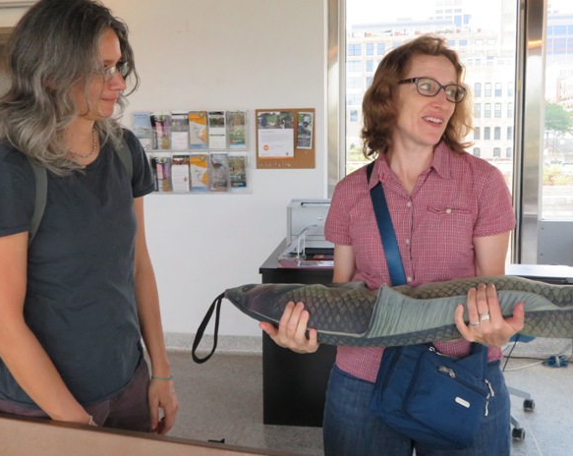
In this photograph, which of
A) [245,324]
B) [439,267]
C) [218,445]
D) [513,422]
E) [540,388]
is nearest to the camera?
[218,445]

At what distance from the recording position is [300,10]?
435cm

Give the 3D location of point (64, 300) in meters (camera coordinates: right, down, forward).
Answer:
(-0.45, 0.15, 1.33)

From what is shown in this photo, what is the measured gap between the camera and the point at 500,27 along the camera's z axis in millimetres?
4511

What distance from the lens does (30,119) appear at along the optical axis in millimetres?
1270

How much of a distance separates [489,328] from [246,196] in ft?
11.3

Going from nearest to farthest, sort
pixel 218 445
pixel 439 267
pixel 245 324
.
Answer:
pixel 218 445 → pixel 439 267 → pixel 245 324

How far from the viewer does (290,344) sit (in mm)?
1319

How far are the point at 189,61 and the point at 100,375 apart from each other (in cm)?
346

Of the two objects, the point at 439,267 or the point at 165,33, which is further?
the point at 165,33

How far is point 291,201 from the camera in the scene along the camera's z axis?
4.17 meters

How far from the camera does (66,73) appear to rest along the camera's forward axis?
131cm

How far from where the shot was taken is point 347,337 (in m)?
1.27

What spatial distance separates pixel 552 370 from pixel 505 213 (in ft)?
10.5

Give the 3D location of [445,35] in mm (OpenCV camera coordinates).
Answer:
(1104, -1331, 4529)

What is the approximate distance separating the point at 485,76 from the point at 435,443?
145 inches

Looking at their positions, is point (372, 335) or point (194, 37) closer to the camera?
point (372, 335)

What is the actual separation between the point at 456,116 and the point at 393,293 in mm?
603

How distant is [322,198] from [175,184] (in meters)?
1.06

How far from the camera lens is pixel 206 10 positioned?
14.6ft

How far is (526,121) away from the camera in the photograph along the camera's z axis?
14.6 feet

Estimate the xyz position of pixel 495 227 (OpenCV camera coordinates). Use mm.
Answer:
(467, -1, 1447)

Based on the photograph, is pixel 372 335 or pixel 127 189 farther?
pixel 127 189
